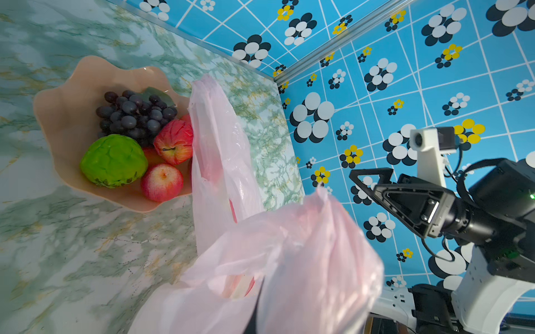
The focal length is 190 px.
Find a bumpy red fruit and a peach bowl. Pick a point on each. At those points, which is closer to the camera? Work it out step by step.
Bumpy red fruit: pixel (173, 140), depth ~ 30.3 cm
Peach bowl: pixel (65, 105), depth ~ 26.8 cm
Comparison: 26.8 < 30.3
Closer: peach bowl
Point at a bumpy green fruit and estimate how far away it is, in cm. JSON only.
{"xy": [114, 162], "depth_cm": 25.4}
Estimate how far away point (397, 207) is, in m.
0.248
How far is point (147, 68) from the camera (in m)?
0.353
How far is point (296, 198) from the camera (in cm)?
78.5
